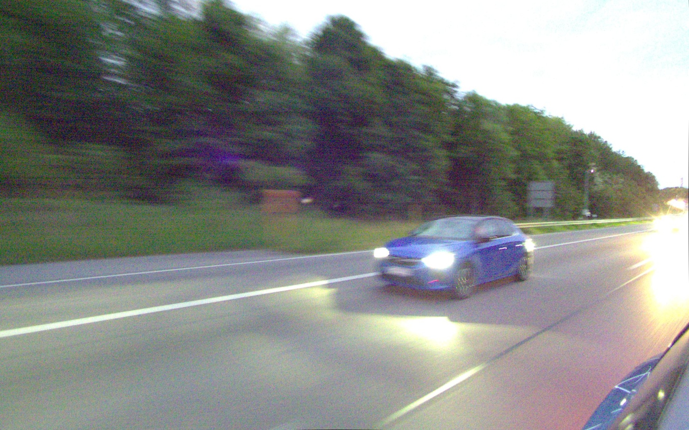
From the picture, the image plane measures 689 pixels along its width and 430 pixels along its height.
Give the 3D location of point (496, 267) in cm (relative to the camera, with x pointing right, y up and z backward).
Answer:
(301, -104, -683)

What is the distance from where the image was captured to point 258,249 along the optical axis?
524 inches

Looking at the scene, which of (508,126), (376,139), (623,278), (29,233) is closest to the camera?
(623,278)

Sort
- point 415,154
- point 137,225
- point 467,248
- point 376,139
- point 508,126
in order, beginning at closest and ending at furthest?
point 467,248 < point 137,225 < point 376,139 < point 415,154 < point 508,126

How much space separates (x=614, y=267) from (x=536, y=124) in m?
42.5

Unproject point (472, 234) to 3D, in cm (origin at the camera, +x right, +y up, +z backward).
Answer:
(255, -44, -687)

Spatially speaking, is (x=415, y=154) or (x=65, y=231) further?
(x=415, y=154)

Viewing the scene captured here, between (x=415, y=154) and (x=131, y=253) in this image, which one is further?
(x=415, y=154)

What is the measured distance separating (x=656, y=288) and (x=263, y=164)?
1900 centimetres

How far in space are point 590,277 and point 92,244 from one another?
13429mm

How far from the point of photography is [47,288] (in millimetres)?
6735

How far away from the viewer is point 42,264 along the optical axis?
30.9 ft

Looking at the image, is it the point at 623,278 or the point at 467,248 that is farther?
the point at 623,278

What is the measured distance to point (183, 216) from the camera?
44.3 ft

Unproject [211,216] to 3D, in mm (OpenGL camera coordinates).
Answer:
(-5520, -225, -15288)

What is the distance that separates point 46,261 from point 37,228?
1.41 metres

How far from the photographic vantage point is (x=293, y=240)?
13.2 metres

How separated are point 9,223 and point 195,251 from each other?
5287 millimetres

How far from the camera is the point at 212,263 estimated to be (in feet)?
32.9

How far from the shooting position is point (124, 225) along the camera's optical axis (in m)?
12.7

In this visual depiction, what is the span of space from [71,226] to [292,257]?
7449 mm

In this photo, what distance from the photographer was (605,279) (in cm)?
786

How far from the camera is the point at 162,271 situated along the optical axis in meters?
8.72
